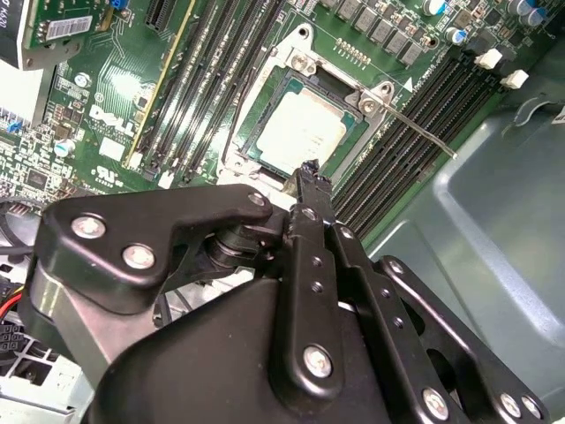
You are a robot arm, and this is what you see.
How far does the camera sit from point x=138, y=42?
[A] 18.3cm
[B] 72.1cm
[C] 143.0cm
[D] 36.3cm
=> A
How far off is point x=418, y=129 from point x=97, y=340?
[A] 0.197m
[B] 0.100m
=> A
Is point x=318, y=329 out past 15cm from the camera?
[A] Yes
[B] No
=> B
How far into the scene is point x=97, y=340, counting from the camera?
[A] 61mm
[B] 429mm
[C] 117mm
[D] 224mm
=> A
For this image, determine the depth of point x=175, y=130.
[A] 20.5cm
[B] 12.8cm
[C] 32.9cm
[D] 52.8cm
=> A
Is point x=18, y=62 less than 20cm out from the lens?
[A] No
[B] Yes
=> B
